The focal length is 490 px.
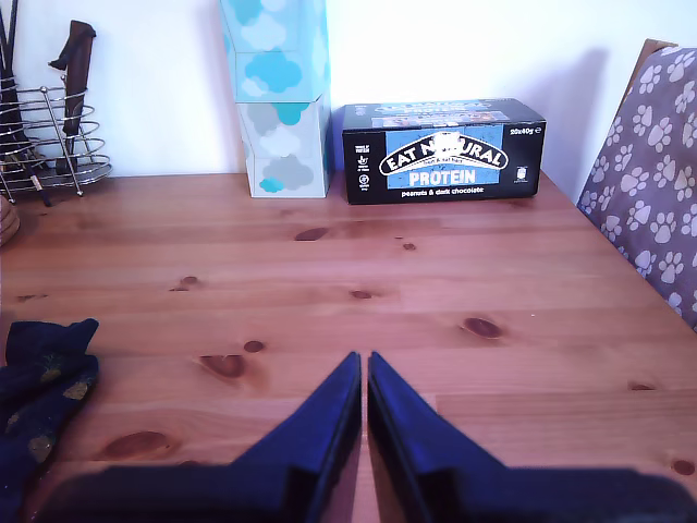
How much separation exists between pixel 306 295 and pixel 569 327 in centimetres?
21.5

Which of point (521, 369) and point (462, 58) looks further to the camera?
point (462, 58)

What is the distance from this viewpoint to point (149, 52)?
654 millimetres

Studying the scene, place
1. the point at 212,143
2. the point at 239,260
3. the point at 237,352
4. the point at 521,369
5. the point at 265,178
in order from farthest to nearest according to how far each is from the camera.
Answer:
the point at 212,143
the point at 265,178
the point at 239,260
the point at 237,352
the point at 521,369

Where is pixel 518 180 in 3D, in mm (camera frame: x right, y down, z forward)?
(196, -101, 593)

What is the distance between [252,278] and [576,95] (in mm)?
519

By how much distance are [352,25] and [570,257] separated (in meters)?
0.403

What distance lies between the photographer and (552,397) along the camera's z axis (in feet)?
1.046

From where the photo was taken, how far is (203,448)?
0.296m

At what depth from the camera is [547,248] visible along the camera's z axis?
19.29 inches

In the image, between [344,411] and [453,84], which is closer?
[344,411]

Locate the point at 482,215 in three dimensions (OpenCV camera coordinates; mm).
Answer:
(146, -56, 567)

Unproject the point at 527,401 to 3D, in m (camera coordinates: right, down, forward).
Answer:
(0.110, 0.088, 0.316)

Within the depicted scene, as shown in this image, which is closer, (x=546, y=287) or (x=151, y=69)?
(x=546, y=287)

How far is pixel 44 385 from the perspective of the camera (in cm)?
32.3

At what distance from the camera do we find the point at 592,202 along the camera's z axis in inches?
24.31

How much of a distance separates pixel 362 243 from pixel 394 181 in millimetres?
116

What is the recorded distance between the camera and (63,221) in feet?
1.978

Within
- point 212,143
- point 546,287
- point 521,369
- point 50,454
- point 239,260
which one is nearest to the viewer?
point 50,454

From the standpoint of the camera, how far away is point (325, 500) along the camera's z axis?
78 millimetres

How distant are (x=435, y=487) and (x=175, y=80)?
2.349 ft

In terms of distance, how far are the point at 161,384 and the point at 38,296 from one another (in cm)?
19.7

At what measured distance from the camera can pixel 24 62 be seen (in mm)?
658
